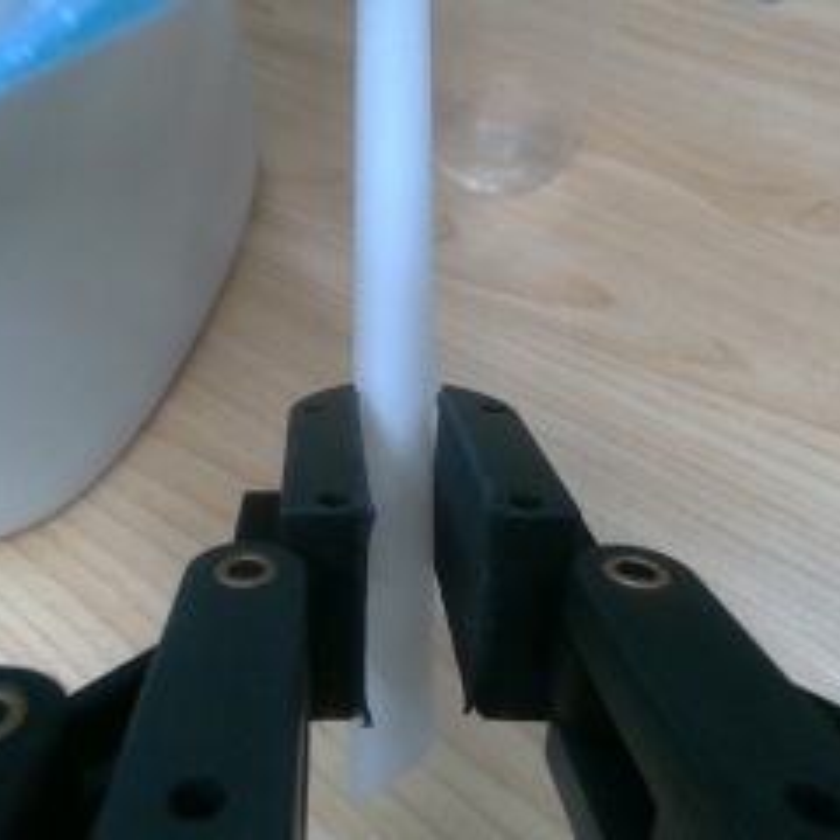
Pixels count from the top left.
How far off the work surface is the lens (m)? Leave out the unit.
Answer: 0.180
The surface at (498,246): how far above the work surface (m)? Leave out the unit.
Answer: 0.000
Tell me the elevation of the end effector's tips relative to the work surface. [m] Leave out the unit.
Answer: 0.076
